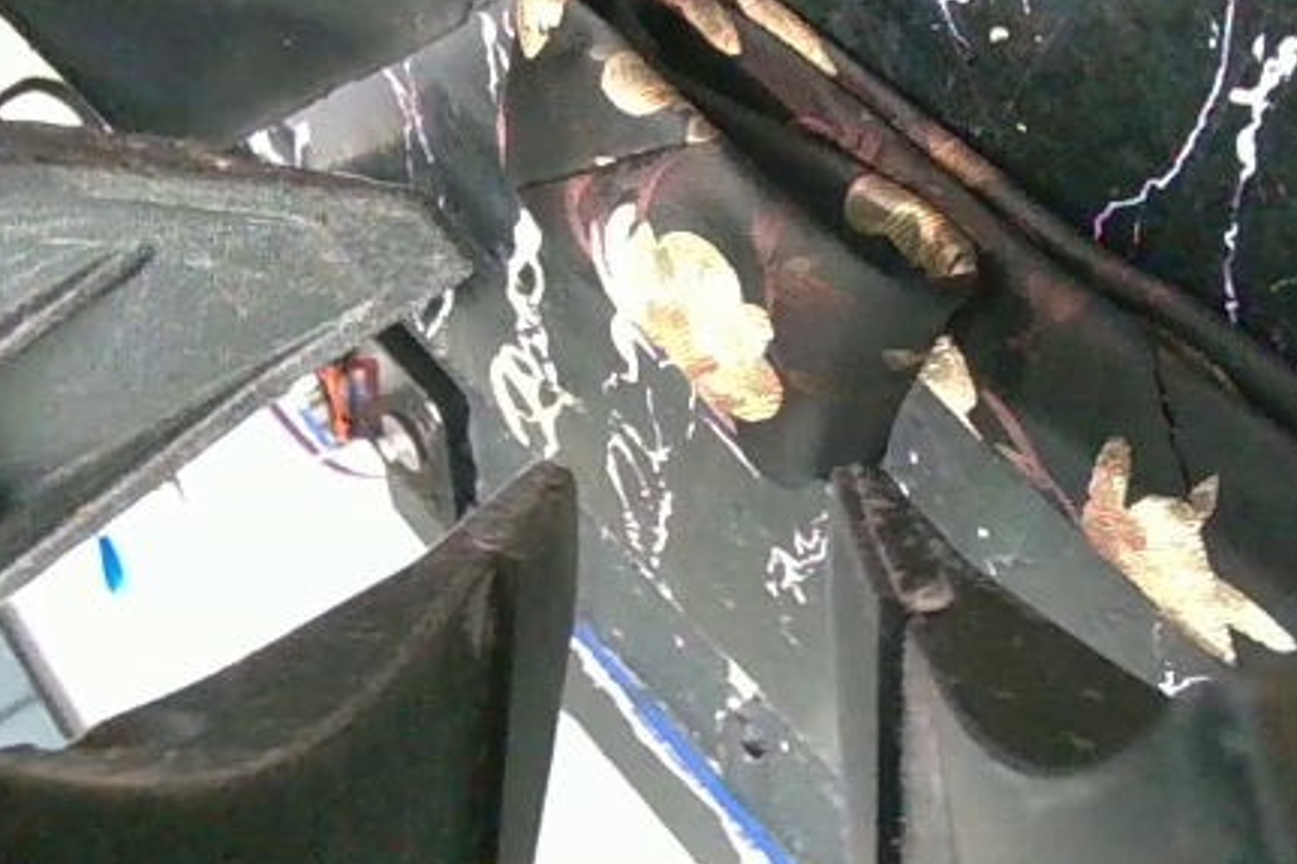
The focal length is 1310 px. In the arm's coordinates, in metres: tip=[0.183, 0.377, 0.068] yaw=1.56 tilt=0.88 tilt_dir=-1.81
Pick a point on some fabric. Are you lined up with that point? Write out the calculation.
Fabric: at (829, 263)
Spot straight below the gripper: (797, 426)
Offset right in the picture ~ 0.000 m
Offset up in the picture ~ 0.022 m
Picture right, in the arm's axes = (cos(yaw), sin(yaw)) = (cos(1.56), sin(1.56)) = (0.011, 1.000)
Picture up, in the arm's axes = (-sin(yaw), cos(yaw)) = (-1.000, 0.011)
Move = offset right * picture right + offset up * picture up = 0.000 * (0.011, 1.000) + 0.022 * (-1.000, 0.011) = (-0.022, 0.000) m
New position = tip + move = (0.183, 0.377) + (-0.022, 0.000) = (0.161, 0.377) m
Distance to move = sqrt((-0.022)**2 + 0.000**2) = 0.022 m
Lined up (within 0.02 m)? 0.022 >= 0.02, so no
